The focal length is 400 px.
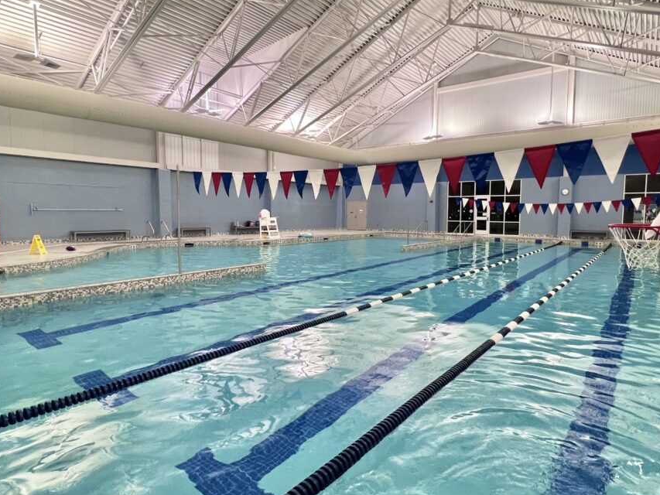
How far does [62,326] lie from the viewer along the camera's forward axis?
15.3 ft

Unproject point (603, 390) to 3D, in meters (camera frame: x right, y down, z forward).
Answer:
(1.98, 1.03, 2.76)

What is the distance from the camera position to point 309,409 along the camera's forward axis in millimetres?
2671

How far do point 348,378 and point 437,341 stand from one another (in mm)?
1268

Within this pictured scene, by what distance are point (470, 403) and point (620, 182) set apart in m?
16.3

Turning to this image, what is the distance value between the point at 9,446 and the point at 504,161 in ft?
24.1

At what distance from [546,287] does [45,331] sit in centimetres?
703

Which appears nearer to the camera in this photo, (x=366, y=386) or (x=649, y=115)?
(x=366, y=386)

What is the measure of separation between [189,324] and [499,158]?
588 cm

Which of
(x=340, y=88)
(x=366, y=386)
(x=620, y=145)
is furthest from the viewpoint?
(x=340, y=88)

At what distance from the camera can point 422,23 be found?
1371cm

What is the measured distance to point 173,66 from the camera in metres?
12.0

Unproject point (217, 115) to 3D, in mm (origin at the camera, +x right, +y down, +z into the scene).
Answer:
(-4138, -4920, 15014)

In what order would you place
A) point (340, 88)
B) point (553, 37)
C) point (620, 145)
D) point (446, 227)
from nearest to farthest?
point (620, 145) → point (553, 37) → point (340, 88) → point (446, 227)

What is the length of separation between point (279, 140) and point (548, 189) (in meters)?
11.2

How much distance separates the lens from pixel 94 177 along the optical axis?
13.8 metres

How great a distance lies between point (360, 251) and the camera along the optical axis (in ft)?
40.8

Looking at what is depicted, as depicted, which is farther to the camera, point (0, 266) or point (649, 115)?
point (649, 115)

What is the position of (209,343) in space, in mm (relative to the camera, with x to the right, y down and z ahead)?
(-1183, 944, 4022)

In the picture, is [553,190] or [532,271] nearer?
[532,271]

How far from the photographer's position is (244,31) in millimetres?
11266

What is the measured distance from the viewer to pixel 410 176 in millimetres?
8630

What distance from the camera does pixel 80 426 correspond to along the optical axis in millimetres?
2493
